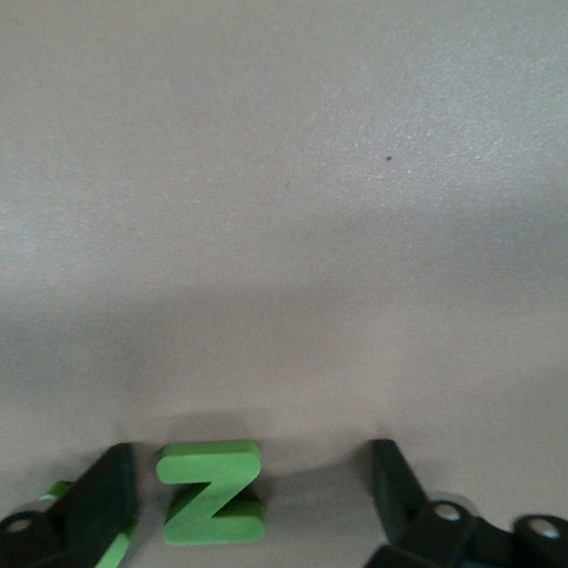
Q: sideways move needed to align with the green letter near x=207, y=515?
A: Left: 13 mm
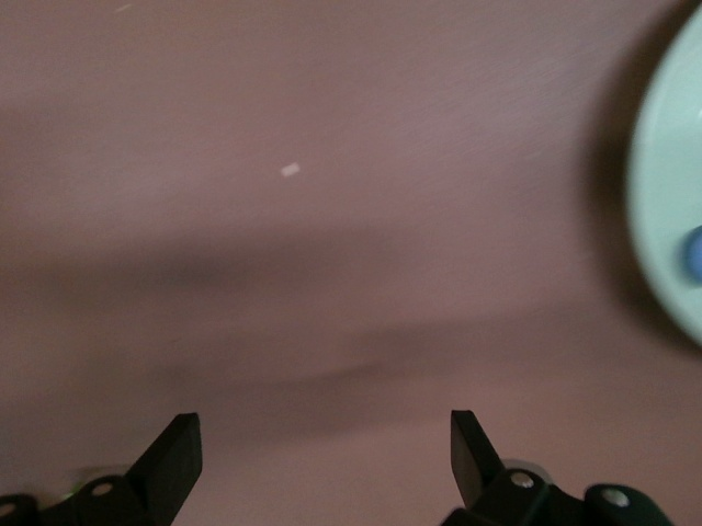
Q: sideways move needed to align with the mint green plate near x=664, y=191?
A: Right: 158 mm
